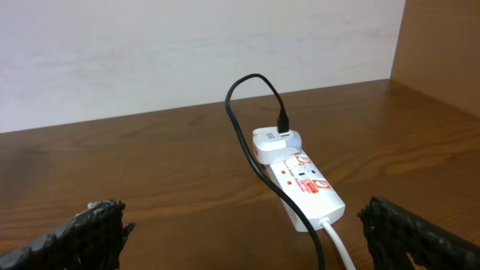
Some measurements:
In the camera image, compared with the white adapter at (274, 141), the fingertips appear lower.
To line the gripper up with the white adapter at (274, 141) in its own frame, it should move 4.9 cm to the right and 8.0 cm down.
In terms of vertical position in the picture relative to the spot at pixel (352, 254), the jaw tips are further up.
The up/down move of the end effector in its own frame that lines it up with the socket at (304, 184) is 11.7 cm down.
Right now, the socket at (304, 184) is 23.4 cm from the gripper tips.
